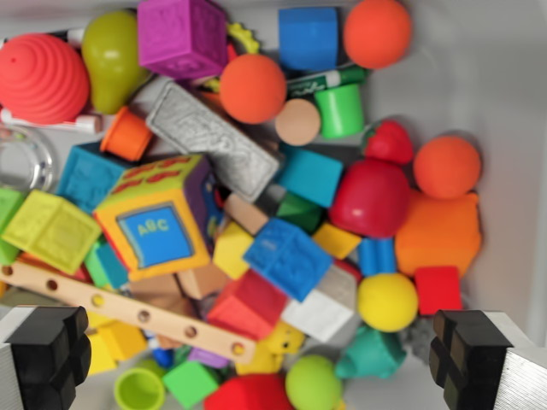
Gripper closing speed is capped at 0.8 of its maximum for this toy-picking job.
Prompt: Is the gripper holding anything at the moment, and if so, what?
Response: No, the gripper's jaws are open and nothing is held between them.

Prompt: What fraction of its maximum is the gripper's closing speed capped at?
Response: The gripper's closing speed is capped at 0.8 of its maximum.

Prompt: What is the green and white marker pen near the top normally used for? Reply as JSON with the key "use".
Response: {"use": "writing or drawing"}

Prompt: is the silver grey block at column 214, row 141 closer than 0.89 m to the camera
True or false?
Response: True.

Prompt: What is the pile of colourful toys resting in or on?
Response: A light grey bin or surface

